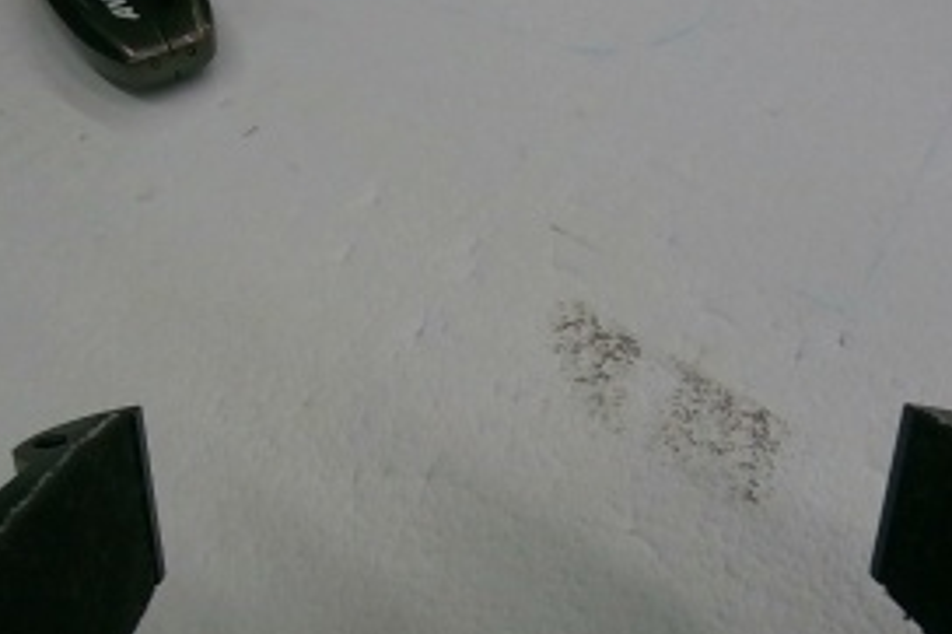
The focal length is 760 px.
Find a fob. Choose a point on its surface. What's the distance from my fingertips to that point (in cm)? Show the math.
Where the fingertips would meet: at (493, 449), depth ≈ 11.2 cm
Fob: at (127, 26), depth ≈ 19.7 cm
Forward = object depth - fingertip depth = 19.7 - 11.2 = 8.5 cm
Right of the fingertips ≈ -8.9 cm
Down from the fingertips ≈ -10.5 cm
Total distance = √(forward² + right² + down²) = √(8.5² + (-8.9)² + (-10.5)²) = 16.2 cm
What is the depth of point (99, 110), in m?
0.203
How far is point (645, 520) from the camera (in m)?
0.136
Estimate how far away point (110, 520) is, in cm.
8.5
